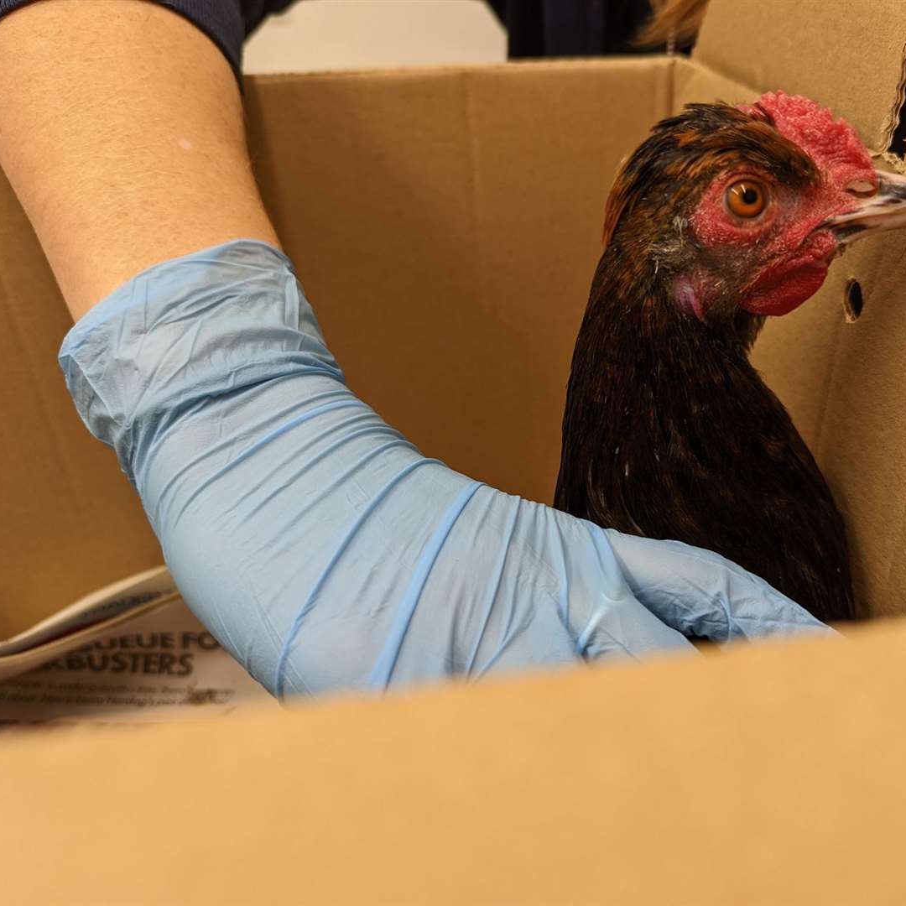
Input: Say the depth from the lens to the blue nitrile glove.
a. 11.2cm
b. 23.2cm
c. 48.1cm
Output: b
